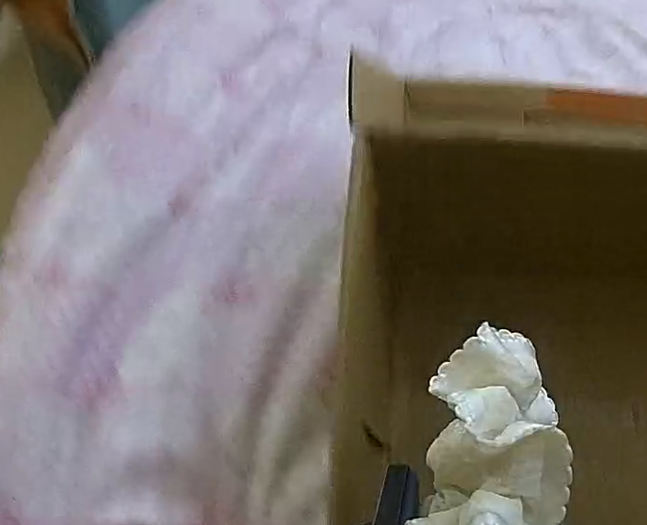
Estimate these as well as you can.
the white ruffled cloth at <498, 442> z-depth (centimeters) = 8.7
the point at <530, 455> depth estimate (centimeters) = 8.5
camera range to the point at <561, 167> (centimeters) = 16.7
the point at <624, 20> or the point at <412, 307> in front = point at <412, 307>
